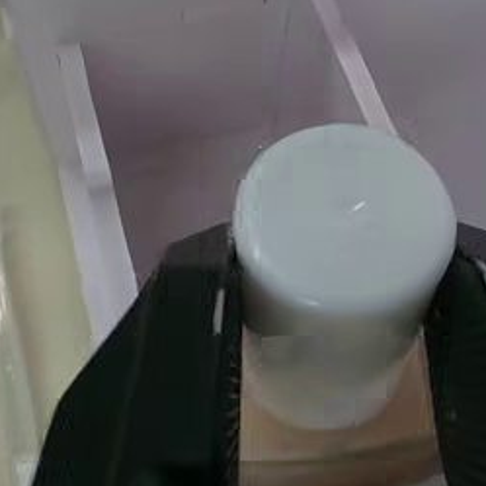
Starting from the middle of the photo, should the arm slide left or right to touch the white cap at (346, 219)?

right

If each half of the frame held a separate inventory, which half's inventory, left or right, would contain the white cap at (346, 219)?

right

